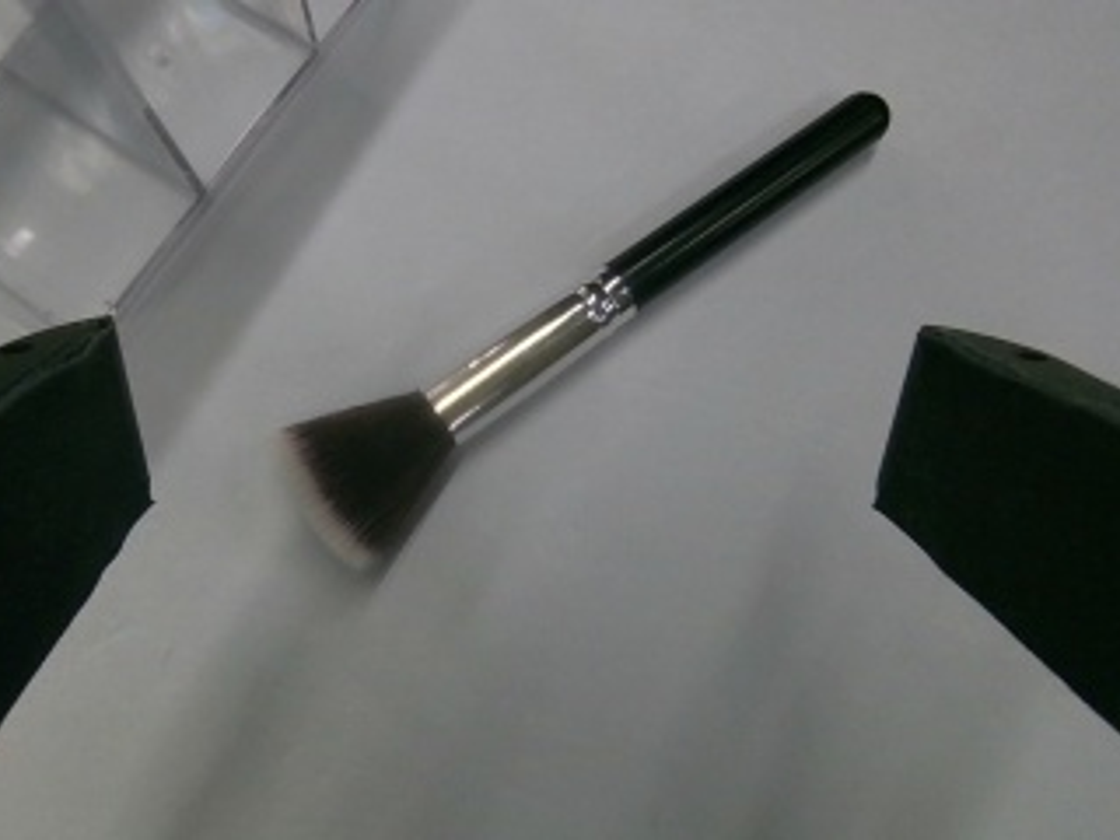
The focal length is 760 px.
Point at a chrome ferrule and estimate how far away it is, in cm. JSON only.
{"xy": [523, 358], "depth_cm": 15.2}
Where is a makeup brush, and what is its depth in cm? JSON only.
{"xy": [369, 456], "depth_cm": 14.0}
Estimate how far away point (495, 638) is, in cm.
15.0
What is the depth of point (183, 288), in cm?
16.1
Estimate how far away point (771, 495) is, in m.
0.157
